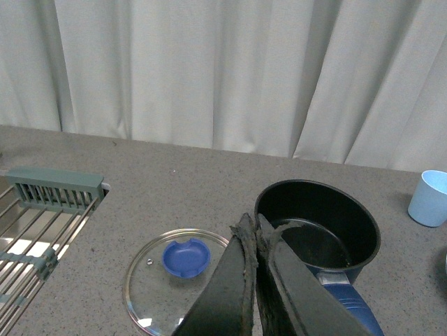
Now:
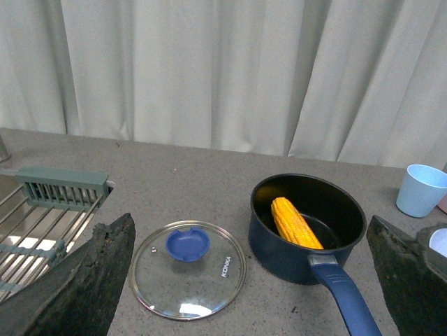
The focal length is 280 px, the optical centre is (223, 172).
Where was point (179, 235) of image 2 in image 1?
[177, 247]
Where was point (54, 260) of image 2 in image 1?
[43, 271]
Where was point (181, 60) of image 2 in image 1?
[182, 55]
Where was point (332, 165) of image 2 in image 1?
[340, 168]
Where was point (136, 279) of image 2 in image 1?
[130, 294]
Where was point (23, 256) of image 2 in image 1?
[12, 263]
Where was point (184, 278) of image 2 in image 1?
[181, 293]
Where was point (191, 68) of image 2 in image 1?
[192, 64]
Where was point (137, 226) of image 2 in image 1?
[132, 234]
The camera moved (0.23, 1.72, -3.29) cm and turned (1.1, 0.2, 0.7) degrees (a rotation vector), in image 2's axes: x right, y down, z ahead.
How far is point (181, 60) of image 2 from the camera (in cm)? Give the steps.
Same point in image 1: (182, 55)
Lens distortion: small
Corrected for the turn = (182, 55) rotated by (-1.1, -0.2, -0.7) degrees = (180, 62)
Parallax in y = 62 - 60 = 2 px, too small to triangulate
Depth by eye ≈ 60.1 cm
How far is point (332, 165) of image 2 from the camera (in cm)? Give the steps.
Same point in image 1: (340, 168)
Lens distortion: small
Corrected for the turn = (340, 168) rotated by (-1.1, -0.2, -0.7) degrees = (339, 172)
Parallax in x = 339 - 332 = 7 px, too small to triangulate
Depth by eye ≈ 69.3 cm
